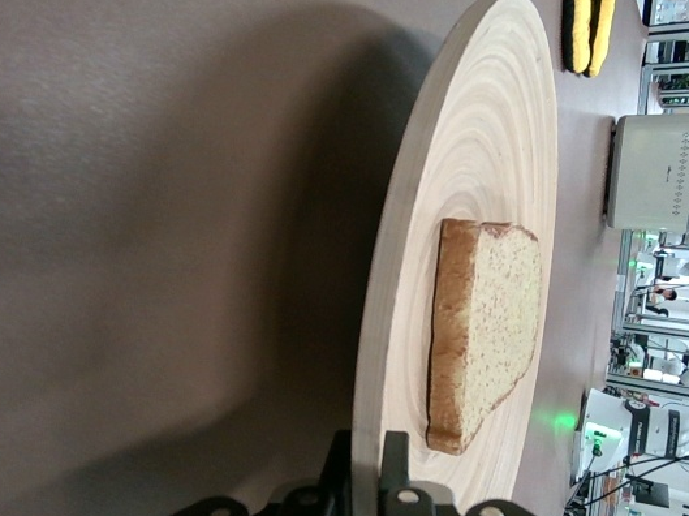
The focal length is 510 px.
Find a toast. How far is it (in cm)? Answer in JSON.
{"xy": [485, 330], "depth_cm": 26.0}
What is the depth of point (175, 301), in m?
0.142
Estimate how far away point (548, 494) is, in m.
0.853
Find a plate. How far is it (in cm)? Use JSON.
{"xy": [490, 128], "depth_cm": 25.3}
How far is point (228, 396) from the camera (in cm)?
16.4
